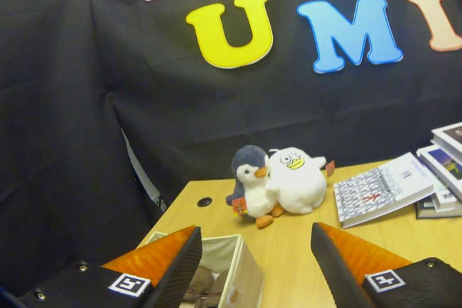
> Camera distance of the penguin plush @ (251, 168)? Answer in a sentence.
The camera sees the penguin plush @ (251, 168) at a depth of 548 mm.
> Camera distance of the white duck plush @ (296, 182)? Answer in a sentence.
The camera sees the white duck plush @ (296, 182) at a depth of 559 mm.
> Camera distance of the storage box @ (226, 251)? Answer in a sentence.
The camera sees the storage box @ (226, 251) at a depth of 364 mm.
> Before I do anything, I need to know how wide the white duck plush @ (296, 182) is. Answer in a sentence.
The real width of the white duck plush @ (296, 182) is roughly 149 mm.
